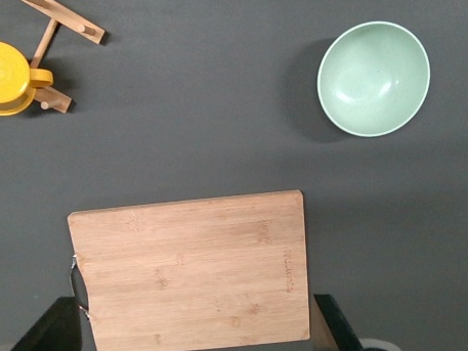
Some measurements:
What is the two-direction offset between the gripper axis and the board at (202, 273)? left by 1.9 centimetres, down by 12.3 centimetres
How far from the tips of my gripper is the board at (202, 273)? 42.4 centimetres
